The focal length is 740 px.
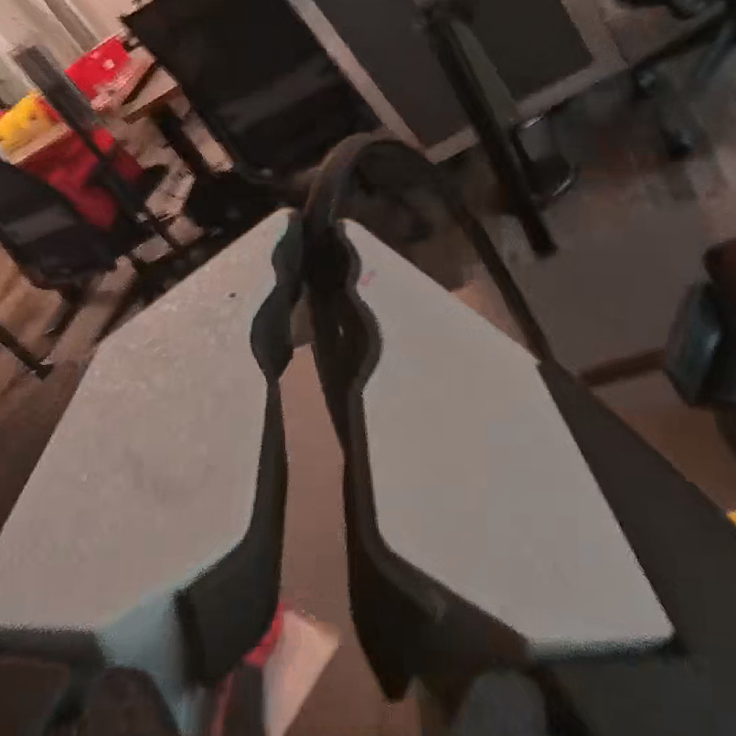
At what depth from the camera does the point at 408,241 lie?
2.292 m

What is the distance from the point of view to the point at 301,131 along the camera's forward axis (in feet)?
7.068

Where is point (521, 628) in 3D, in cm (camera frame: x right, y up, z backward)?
(1.3, -2.2, -6.9)

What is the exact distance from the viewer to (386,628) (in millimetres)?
77

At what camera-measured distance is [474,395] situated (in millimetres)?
92

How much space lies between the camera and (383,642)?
3.16 inches

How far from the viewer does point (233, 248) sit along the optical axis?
116mm

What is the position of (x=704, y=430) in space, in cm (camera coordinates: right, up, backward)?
(22.3, -3.8, -52.0)

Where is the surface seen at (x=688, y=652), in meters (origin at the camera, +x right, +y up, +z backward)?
(0.027, -0.024, -0.068)

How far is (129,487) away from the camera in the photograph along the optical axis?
78 millimetres

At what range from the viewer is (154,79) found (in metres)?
2.559

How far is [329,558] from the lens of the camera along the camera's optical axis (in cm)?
60.8
